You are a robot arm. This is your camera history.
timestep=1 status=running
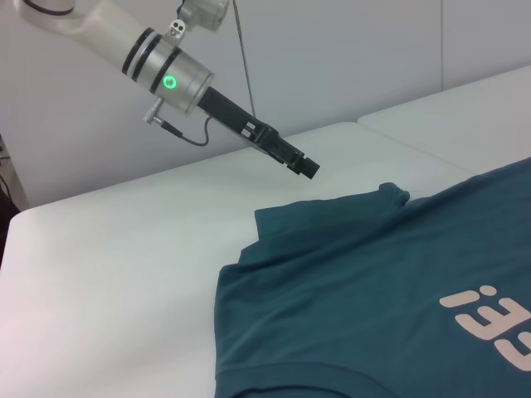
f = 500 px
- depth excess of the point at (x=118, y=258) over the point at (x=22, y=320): 8.4 cm
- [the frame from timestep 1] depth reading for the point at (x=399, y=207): 59.9 cm
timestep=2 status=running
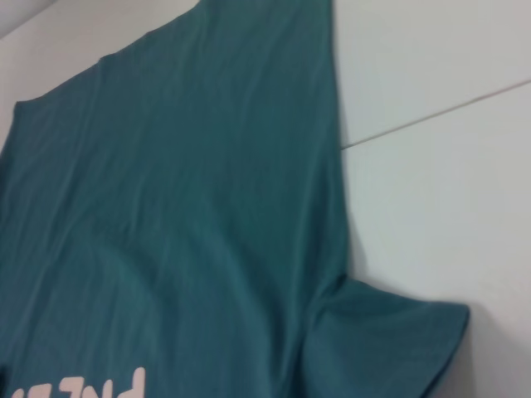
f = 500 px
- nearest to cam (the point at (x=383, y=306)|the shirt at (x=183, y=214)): The point at (x=383, y=306)
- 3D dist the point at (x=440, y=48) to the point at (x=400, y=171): 11.3 cm
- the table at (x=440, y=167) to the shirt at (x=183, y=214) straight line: 23.1 cm
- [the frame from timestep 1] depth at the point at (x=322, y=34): 88.4 cm
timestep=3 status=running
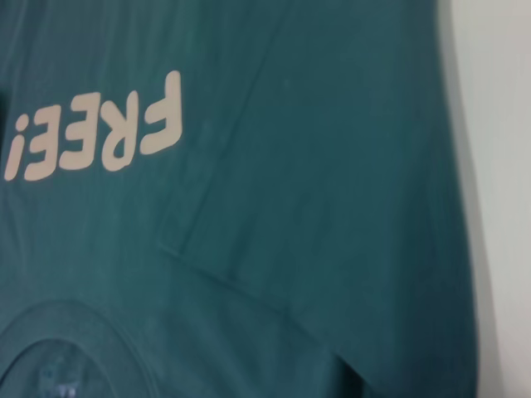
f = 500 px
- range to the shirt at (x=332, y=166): 23.4 cm
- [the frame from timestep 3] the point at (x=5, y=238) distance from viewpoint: 36.4 cm
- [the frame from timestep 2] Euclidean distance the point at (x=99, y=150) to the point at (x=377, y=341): 42.6 cm
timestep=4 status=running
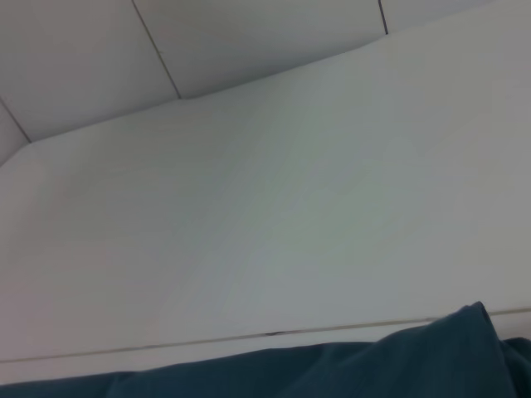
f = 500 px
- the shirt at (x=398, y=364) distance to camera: 31.6 cm
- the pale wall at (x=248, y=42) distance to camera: 86.5 cm
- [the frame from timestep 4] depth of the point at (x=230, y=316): 41.3 cm
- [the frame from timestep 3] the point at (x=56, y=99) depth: 36.8 cm
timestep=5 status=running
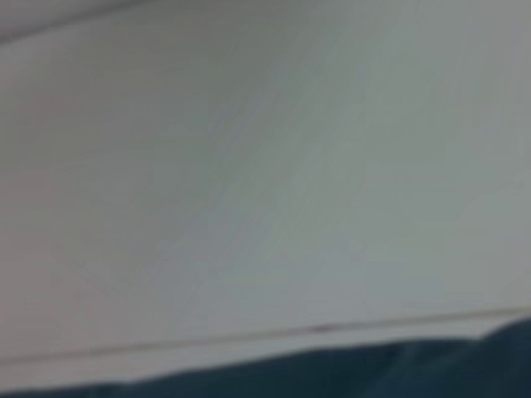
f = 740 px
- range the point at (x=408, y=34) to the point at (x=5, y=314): 37.3 cm
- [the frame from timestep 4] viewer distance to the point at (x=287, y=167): 58.5 cm
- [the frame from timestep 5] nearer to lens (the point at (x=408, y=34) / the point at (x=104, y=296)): The point at (x=104, y=296)
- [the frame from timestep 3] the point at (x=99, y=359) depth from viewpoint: 28.7 cm
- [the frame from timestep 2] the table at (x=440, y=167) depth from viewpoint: 34.2 cm
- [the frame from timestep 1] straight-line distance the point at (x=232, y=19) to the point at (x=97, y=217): 38.0 cm
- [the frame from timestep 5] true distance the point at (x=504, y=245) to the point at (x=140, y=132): 37.9 cm
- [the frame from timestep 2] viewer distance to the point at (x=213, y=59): 56.6 cm
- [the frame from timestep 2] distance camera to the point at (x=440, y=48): 39.5 cm
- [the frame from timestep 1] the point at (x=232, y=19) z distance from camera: 82.0 cm
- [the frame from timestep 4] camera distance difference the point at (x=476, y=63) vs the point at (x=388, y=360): 30.0 cm
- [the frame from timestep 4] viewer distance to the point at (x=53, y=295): 55.4 cm
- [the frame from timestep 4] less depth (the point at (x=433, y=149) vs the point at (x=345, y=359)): The point at (x=345, y=359)
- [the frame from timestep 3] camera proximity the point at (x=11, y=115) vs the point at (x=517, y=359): The point at (x=517, y=359)
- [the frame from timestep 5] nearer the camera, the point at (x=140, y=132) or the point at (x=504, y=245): The point at (x=504, y=245)
